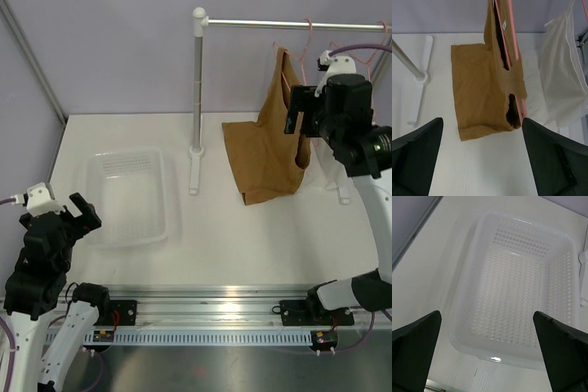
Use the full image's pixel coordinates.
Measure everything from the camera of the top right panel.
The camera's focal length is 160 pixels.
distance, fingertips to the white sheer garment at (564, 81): 340 millimetres
